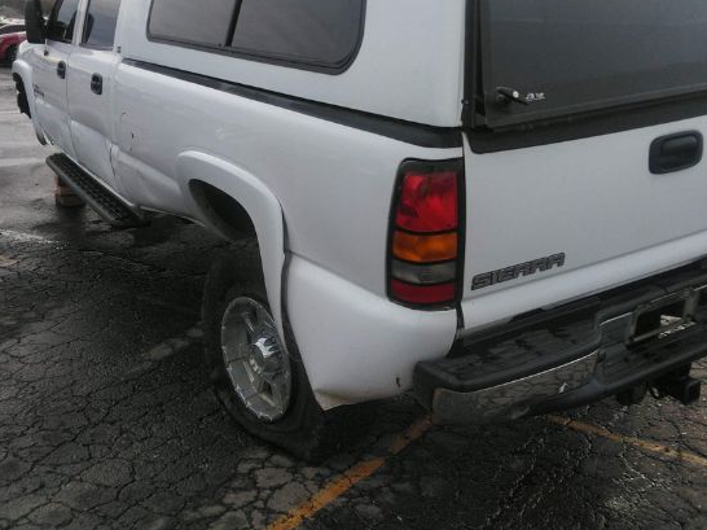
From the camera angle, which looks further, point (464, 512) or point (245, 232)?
point (245, 232)

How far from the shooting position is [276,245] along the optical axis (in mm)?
2899

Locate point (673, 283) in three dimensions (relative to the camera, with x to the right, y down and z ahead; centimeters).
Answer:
(119, 6, 300)

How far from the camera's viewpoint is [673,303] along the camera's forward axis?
3.01 meters

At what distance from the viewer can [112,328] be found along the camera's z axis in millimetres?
4678

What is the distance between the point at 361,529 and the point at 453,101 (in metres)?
1.57

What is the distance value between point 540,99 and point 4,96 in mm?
17384

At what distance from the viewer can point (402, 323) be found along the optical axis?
98.3 inches

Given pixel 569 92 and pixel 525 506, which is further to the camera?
pixel 525 506

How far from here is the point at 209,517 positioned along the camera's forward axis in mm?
2998

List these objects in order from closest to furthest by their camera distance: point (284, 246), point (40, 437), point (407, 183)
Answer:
point (407, 183), point (284, 246), point (40, 437)

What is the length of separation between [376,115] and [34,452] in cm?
209

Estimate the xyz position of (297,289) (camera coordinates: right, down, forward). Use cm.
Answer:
(-20, 9, 284)

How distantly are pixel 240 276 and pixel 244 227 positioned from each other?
44 cm

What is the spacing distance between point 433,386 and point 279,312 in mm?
724

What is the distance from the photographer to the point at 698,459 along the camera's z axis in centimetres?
339

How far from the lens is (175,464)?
3319mm

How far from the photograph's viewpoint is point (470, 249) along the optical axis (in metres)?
2.48

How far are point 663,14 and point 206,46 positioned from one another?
1.93 metres

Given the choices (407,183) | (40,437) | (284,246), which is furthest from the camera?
(40,437)

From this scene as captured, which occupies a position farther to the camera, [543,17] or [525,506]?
[525,506]

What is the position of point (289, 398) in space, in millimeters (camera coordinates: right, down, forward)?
(-255, 527, 3212)

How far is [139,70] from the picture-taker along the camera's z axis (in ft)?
13.7
